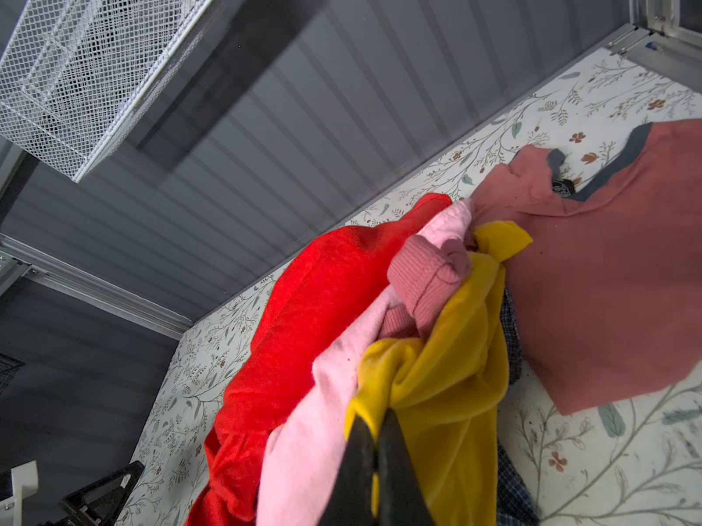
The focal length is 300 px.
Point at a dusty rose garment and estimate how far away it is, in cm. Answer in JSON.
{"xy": [639, 275], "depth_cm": 23.6}
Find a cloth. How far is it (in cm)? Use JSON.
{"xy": [317, 300], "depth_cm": 26.0}
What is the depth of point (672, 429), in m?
0.199
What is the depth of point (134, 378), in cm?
75.6
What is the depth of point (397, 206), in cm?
52.8
